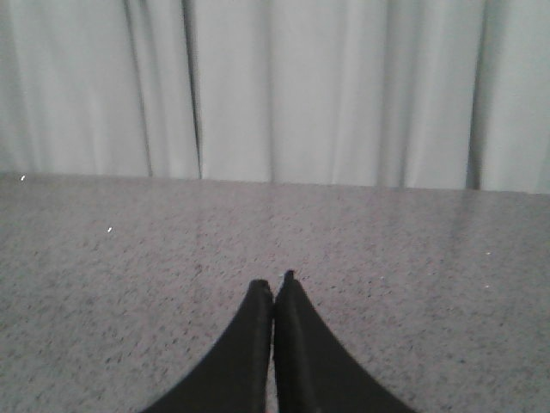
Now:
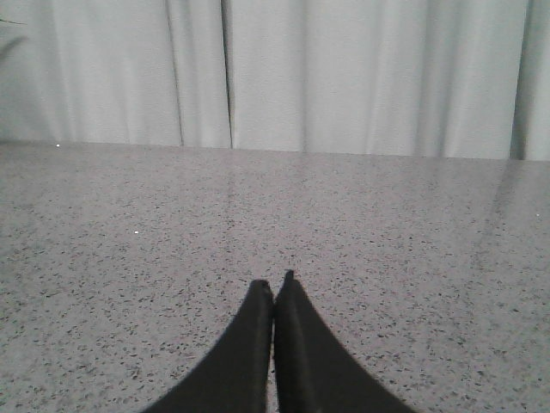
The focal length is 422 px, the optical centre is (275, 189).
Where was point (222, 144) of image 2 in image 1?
[191, 175]
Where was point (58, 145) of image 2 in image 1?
[22, 177]
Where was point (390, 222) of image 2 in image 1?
[352, 262]
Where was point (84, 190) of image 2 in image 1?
[50, 231]
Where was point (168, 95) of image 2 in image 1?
[137, 128]
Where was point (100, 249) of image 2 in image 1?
[67, 302]
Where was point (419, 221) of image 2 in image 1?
[380, 260]
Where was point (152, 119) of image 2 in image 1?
[120, 150]
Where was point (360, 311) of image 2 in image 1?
hidden
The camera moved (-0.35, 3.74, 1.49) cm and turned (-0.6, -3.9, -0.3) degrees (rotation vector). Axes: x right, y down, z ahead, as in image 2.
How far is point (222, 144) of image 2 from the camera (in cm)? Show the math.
Same point in image 1: (191, 175)
Lens distortion: small
With the camera's turn undone = (191, 175) rotated by (0.6, 3.9, 0.3) degrees = (221, 170)
Disparity in y = 170 - 144 = 26 px
Pixels from centre = 170 - 189 = -19 px
Depth = (focal length * move down - pixels from centre * move ahead) / disparity = (422 * 3.74 - (-19) * 1.49) / 26 = (1578.28 - (-28.31)) / 26 = 1606.59 / 26 = 61.8 cm
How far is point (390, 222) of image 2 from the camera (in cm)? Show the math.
Same point in image 1: (352, 262)
Lens distortion: small
With the camera's turn undone = (352, 262) rotated by (0.6, 3.9, 0.3) degrees = (382, 259)
Disparity in y = 259 - 222 = 37 px
Pixels from centre = 259 - 189 = 70 px
Depth = (focal length * move down - pixels from centre * move ahead) / disparity = (422 * 3.74 - 70 * 1.49) / 37 = (1578.28 - 104.3) / 37 = 1473.98 / 37 = 39.8 cm
